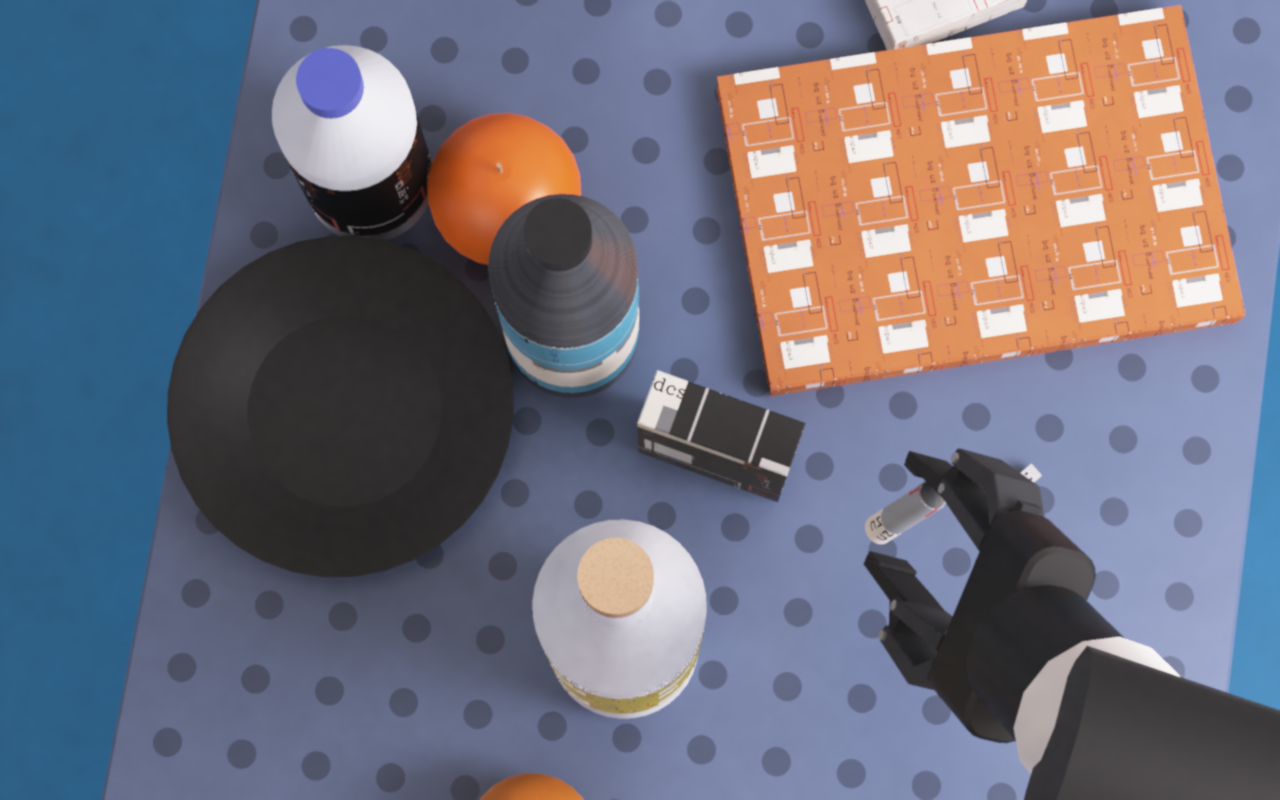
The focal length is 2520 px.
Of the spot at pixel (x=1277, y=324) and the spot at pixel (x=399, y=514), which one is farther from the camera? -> spot at pixel (x=1277, y=324)
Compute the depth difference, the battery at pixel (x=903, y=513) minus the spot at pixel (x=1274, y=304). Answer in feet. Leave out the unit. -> -3
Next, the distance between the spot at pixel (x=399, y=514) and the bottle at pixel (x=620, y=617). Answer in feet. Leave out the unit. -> 1
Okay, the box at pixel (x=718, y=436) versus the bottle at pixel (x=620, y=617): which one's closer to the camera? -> bottle
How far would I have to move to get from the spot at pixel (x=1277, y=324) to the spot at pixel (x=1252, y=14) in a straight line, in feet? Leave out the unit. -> 2
